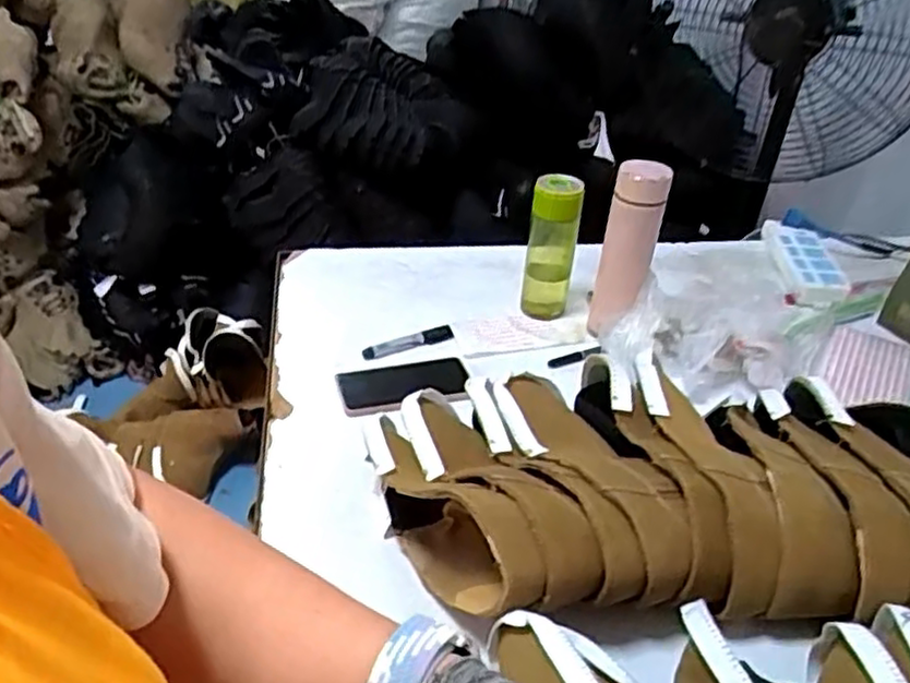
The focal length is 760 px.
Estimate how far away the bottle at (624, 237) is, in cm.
100.9
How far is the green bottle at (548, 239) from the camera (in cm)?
106.0
